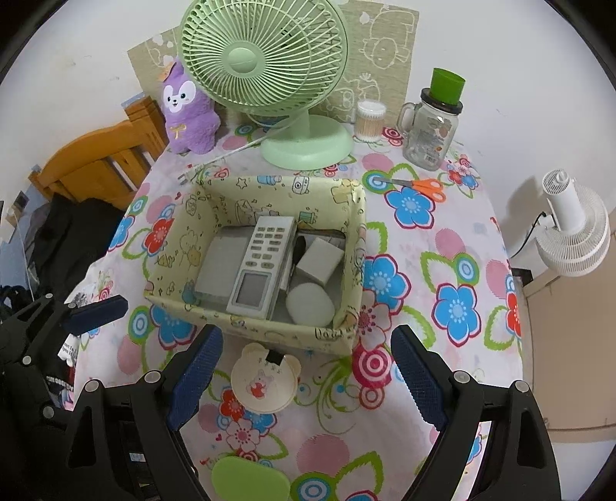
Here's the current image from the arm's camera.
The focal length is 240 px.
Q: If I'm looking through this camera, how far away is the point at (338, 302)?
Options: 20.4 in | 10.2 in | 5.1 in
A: 10.2 in
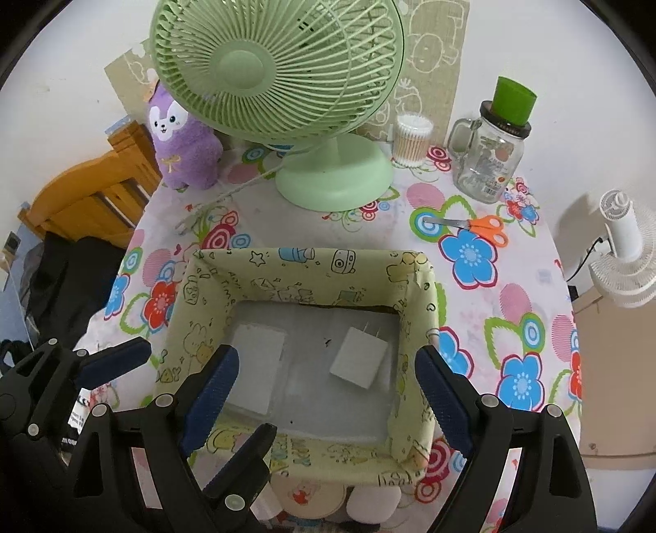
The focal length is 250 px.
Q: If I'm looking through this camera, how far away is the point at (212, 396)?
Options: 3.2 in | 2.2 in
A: 3.2 in
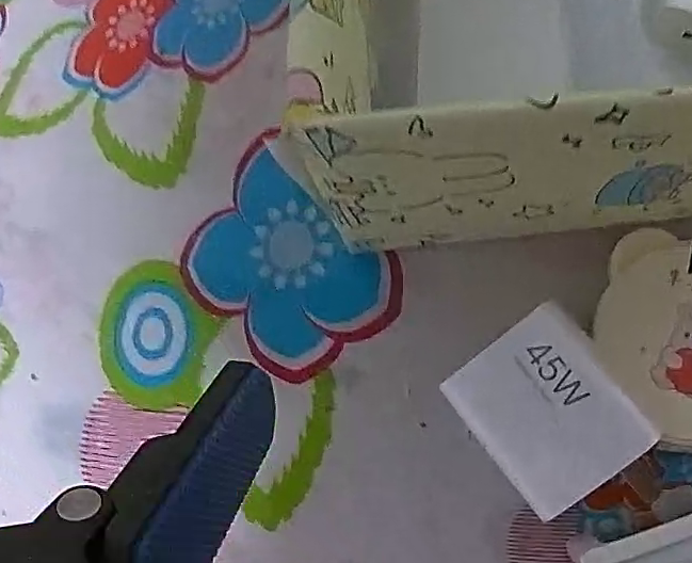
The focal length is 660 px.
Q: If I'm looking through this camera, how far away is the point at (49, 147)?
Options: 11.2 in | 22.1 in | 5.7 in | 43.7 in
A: 11.2 in
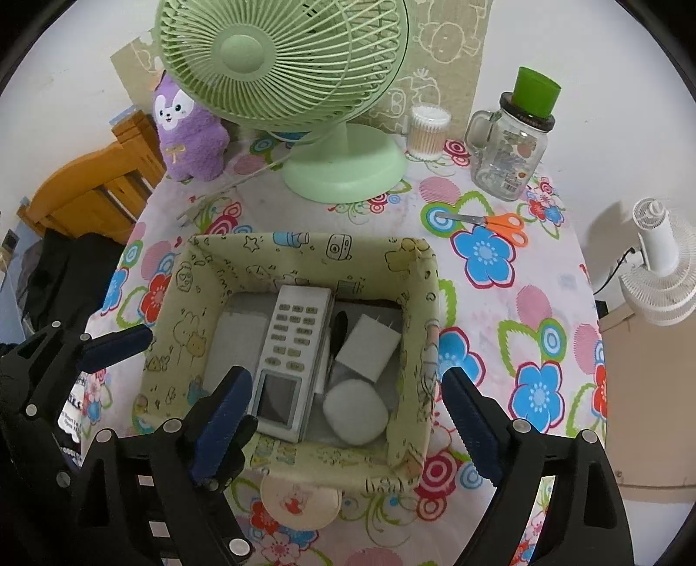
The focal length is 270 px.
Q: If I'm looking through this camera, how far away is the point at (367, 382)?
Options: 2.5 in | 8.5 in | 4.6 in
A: 8.5 in
